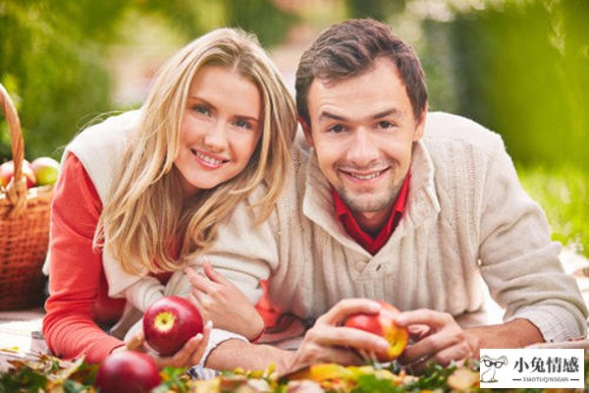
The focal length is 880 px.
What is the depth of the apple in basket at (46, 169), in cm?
445.3
